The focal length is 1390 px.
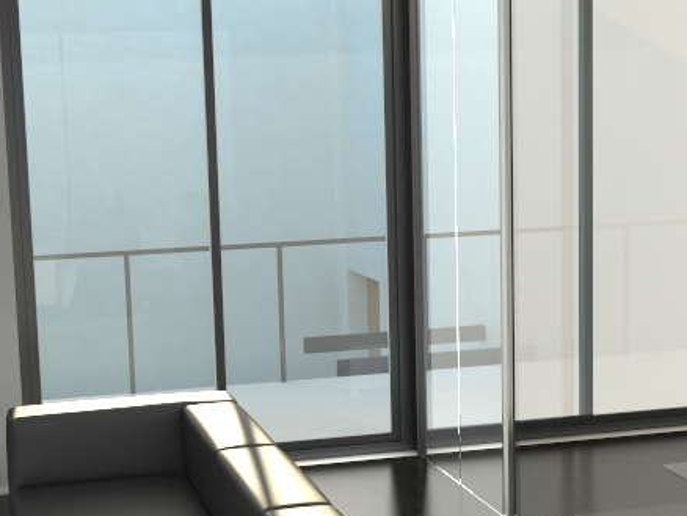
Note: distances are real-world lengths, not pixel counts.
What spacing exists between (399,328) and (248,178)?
1.12m

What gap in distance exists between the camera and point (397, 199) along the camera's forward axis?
716cm

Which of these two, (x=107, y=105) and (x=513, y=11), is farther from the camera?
(x=107, y=105)

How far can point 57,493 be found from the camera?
5253mm

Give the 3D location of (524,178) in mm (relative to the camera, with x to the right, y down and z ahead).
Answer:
(731, -322, 5674)

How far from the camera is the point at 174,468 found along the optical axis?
18.2 ft

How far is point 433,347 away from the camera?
6924 mm

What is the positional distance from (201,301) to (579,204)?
2.40 metres

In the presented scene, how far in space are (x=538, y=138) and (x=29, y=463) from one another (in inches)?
93.3

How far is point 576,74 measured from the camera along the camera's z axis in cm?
516

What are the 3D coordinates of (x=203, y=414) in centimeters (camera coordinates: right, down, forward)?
(-54, 60, 530)

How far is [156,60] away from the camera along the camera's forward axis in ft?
22.2

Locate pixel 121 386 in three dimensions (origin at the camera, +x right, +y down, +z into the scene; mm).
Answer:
(-1107, 642, 6882)

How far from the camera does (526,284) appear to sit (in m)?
5.72

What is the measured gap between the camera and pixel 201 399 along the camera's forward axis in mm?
5583

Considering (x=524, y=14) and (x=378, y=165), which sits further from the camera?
(x=378, y=165)

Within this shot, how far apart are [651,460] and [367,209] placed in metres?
2.74

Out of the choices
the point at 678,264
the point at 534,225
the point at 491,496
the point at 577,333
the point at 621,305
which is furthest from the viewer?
the point at 491,496

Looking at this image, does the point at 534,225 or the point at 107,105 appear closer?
the point at 534,225

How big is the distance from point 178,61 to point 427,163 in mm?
1317

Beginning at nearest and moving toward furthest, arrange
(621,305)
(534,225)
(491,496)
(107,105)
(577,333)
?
(621,305) → (577,333) → (534,225) → (491,496) → (107,105)

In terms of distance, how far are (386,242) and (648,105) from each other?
271 centimetres

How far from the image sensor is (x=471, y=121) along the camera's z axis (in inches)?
246
